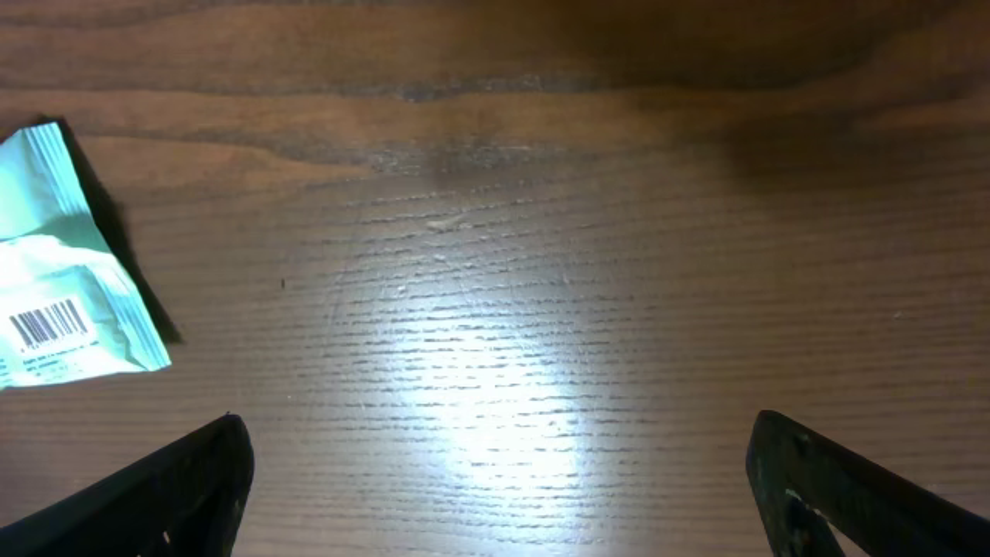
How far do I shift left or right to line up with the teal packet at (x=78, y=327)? Left 140 mm
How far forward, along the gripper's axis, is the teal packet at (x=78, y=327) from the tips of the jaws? 73 mm
